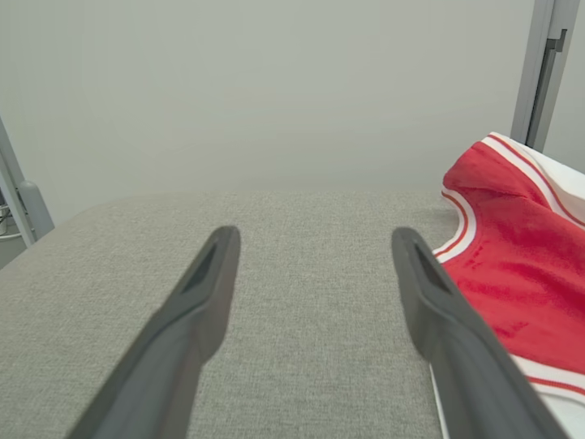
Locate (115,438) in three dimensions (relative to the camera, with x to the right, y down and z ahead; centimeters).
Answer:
(-2.5, 3.1, 5.9)

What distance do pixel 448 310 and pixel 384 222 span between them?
29.5cm

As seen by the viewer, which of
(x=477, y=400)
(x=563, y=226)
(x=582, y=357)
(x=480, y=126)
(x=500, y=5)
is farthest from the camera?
(x=480, y=126)

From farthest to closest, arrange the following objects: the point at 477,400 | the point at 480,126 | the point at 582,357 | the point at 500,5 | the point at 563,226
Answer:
1. the point at 480,126
2. the point at 500,5
3. the point at 563,226
4. the point at 582,357
5. the point at 477,400

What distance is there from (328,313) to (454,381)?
0.676 feet

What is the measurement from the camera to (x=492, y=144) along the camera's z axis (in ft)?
1.016

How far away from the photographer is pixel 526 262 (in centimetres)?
27.1

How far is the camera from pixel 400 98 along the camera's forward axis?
2.179ft

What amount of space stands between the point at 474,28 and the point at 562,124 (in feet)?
0.760

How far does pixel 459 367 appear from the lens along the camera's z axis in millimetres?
66

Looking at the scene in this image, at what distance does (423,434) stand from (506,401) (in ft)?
0.522

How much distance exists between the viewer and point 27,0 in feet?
2.227

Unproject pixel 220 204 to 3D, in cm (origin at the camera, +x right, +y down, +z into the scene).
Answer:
(-7.7, -1.5, 44.2)

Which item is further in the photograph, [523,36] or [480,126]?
[480,126]

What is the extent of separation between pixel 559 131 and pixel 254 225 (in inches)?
23.16

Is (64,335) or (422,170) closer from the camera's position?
(64,335)

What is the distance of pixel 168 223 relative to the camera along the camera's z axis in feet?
1.363

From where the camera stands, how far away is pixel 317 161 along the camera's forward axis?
29.36 inches

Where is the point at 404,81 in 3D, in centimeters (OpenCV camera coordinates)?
(18.7, -23.0, 64.8)

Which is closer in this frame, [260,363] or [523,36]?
[260,363]

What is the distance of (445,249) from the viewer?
30.1cm

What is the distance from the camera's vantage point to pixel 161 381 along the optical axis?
0.067m

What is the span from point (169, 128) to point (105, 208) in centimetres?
32.4
